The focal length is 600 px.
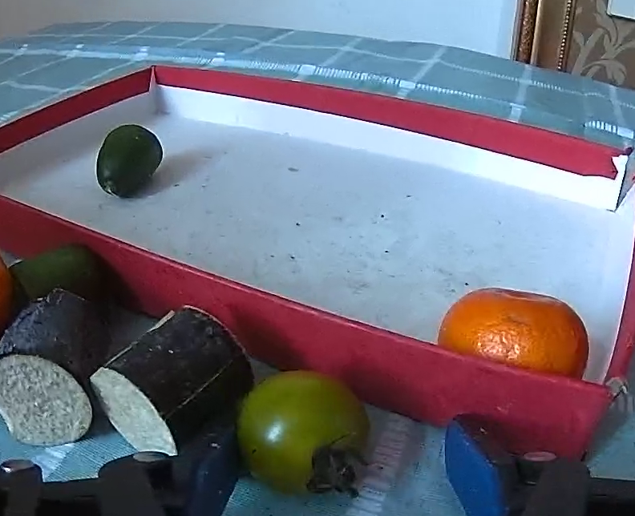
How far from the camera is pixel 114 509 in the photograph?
75 mm

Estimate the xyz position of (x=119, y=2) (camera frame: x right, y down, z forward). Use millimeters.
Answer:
(-328, -421, 887)

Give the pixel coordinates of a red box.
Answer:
(222, 276)

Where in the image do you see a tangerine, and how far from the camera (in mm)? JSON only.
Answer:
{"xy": [515, 332], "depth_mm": 160}

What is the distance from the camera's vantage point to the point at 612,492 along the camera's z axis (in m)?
0.079

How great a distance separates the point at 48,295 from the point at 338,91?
0.224m

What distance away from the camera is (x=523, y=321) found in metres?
0.162

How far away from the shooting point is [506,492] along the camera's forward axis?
0.086m

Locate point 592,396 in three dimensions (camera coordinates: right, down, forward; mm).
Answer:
(71, 35, 141)

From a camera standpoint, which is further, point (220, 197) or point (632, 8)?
point (632, 8)

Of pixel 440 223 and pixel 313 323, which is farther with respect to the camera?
pixel 440 223

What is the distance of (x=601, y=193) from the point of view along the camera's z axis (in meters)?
0.290

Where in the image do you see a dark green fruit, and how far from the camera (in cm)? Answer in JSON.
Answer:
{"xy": [130, 160], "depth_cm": 28.2}

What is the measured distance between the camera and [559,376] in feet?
0.473

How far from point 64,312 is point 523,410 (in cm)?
13.5

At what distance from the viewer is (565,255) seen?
0.256m

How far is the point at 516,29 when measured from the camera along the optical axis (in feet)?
2.474

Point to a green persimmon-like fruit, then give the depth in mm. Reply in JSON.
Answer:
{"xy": [302, 429], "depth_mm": 140}

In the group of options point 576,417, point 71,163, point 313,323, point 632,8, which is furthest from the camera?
point 632,8

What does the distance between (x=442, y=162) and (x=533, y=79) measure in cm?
27.0

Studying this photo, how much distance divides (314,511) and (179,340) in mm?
58
